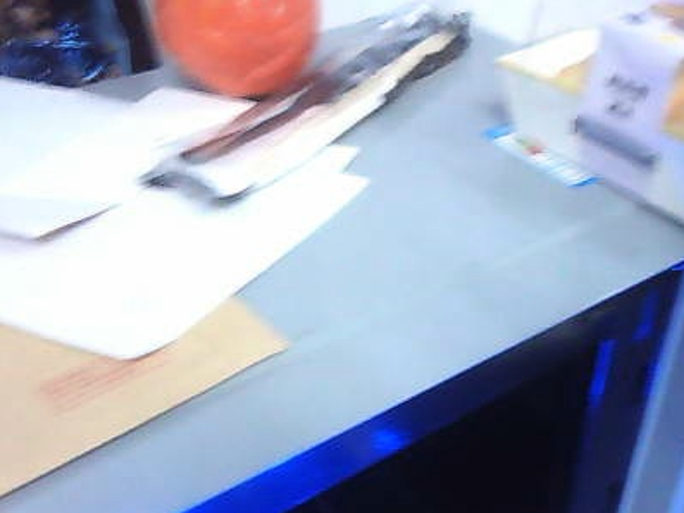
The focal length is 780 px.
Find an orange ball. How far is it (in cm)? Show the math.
Pixel: (236, 12)
Opposite edges: (155, 18), (317, 18)
Apparent size = 317 - 155 = 162 px
Actual size ≈ 7.1 cm
Distance = focal length × actual size / apparent size = 780 × 7.1 / 162 = 34.2 cm
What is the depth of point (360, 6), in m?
0.635
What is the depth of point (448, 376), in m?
0.236
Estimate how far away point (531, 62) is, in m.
0.333
